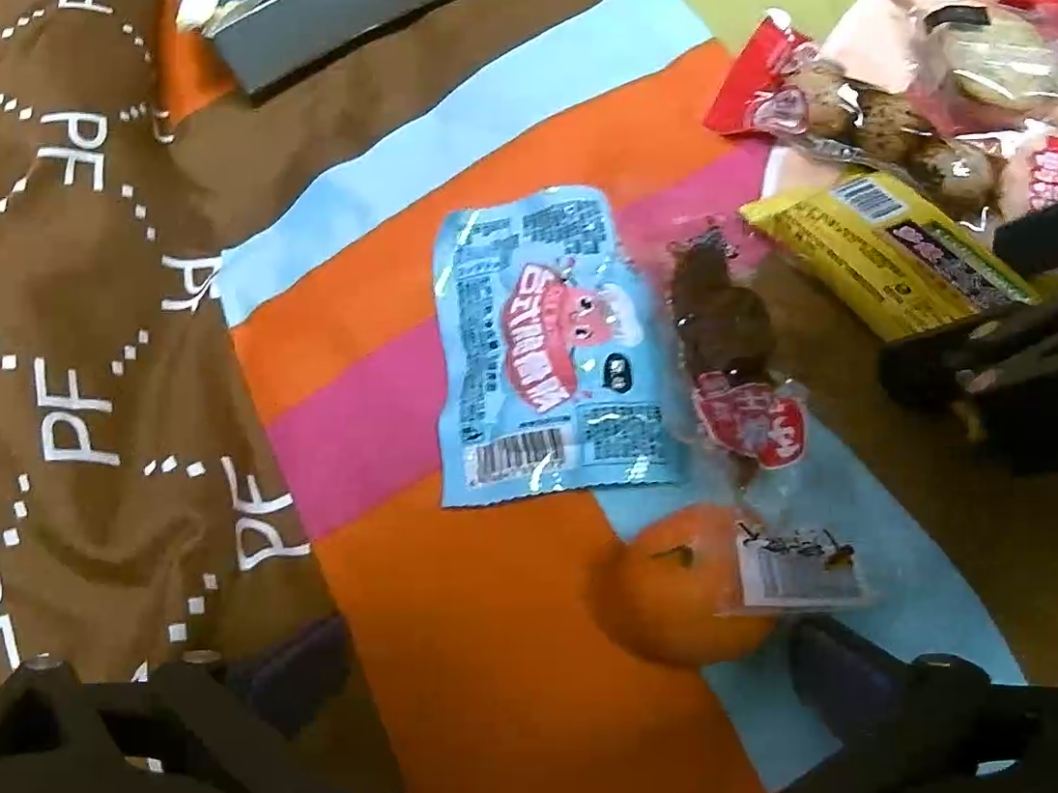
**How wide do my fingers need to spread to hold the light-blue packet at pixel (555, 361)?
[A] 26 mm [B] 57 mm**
[B] 57 mm

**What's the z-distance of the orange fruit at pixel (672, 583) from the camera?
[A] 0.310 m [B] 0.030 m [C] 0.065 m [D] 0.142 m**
[D] 0.142 m

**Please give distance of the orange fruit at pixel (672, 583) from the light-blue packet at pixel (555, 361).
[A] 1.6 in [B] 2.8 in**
[B] 2.8 in

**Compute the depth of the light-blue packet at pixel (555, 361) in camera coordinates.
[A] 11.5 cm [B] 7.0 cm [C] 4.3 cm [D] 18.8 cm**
[D] 18.8 cm

